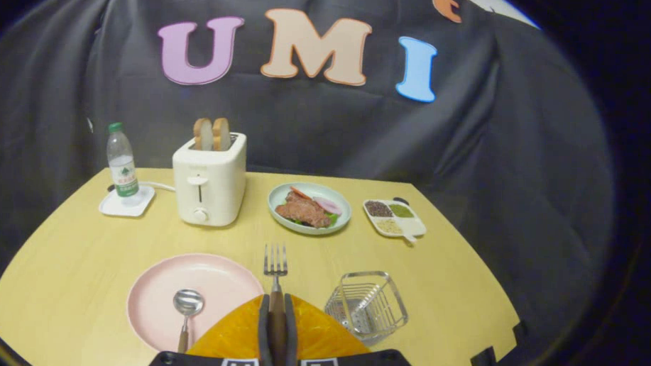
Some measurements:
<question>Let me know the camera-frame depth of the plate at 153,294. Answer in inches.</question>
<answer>Roughly 9.2 in from the viewpoint.</answer>
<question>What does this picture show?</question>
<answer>It shows a gripper holding a fork over a table laid with a toaster, plates, food and a small wire basket, in front of a dark cloth backdrop.</answer>
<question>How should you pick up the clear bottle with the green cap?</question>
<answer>Grip its sides gently, keeping it upright.</answer>
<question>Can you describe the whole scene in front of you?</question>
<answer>I see a light wooden table set with food and kitchen items, including a white toaster with bread in it, a dish of what looks like meat, a pink plate with a spoon, a wire basket and a bottle. A fork is held out in front of my gripper. Behind the table is a dark cloth with large colourful letters on it.</answer>
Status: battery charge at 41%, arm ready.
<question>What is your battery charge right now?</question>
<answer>41%</answer>
